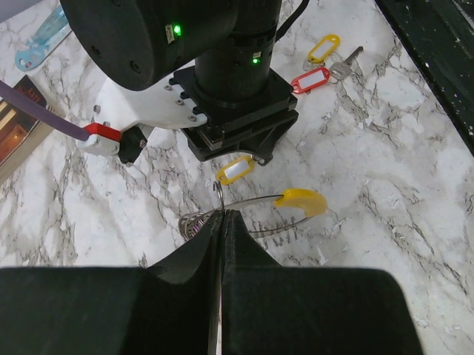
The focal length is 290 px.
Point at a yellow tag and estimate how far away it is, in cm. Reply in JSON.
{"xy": [326, 46], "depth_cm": 36.4}
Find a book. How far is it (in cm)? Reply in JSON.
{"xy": [22, 132], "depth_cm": 44.4}
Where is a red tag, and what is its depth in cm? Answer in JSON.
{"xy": [318, 77], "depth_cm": 35.1}
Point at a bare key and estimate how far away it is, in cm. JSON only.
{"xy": [341, 70], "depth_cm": 35.1}
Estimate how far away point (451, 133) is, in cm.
29.9
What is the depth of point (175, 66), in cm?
13.0
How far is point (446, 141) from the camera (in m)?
0.297
